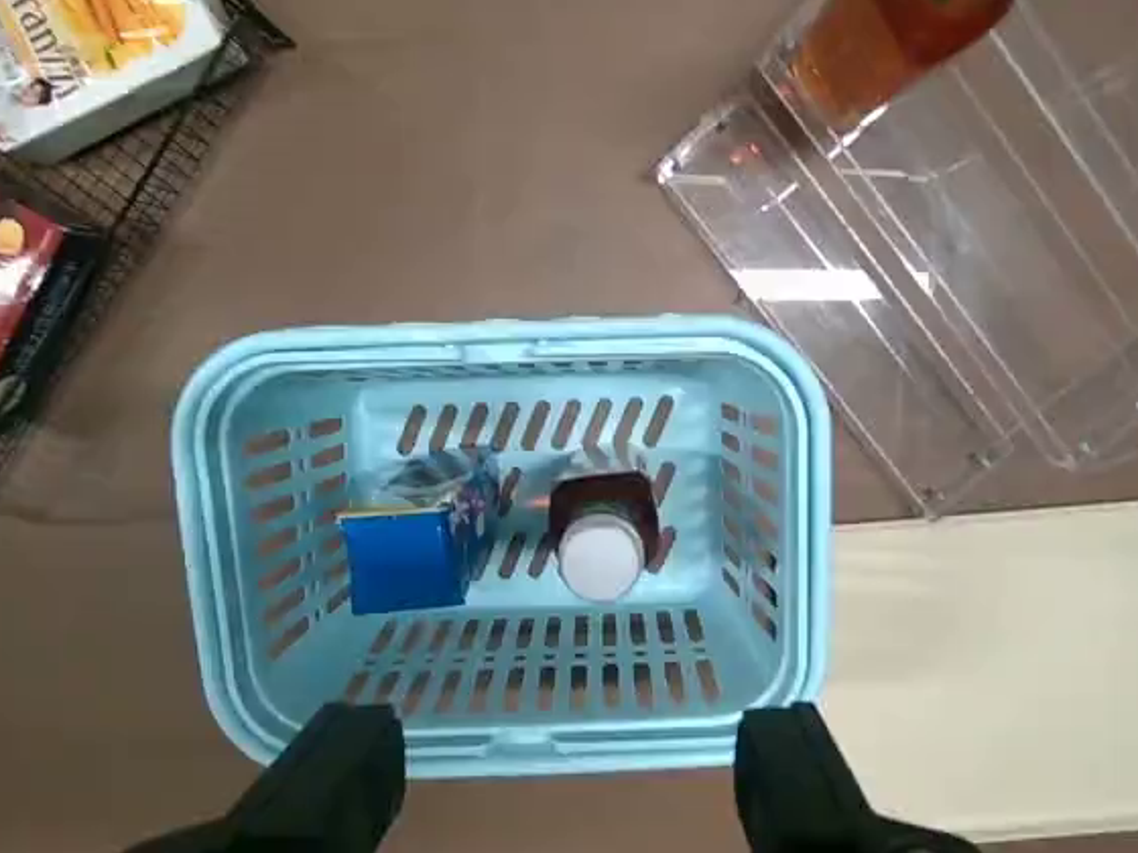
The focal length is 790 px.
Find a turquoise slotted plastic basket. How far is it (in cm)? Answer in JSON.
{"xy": [519, 681], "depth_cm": 47.9}
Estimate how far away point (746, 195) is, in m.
0.536
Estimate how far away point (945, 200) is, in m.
0.538
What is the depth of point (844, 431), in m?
0.565
